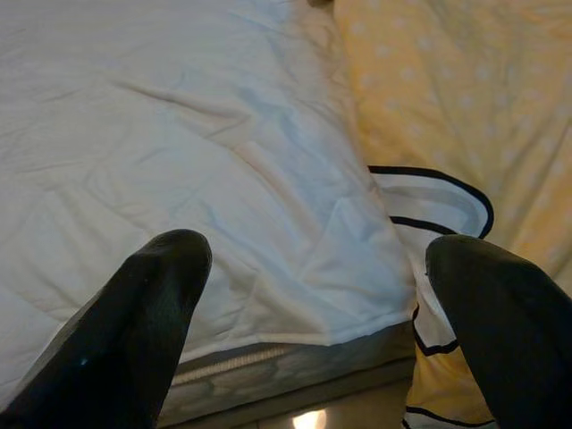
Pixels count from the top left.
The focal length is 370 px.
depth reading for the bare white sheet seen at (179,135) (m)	0.350
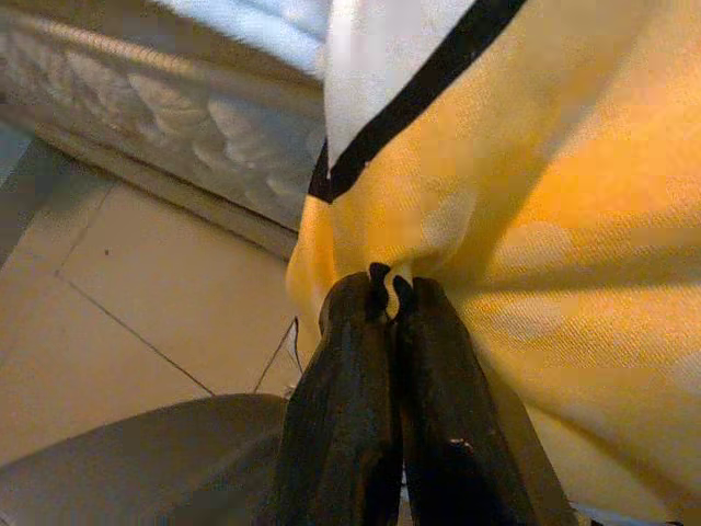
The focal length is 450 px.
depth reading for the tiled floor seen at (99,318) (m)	0.852
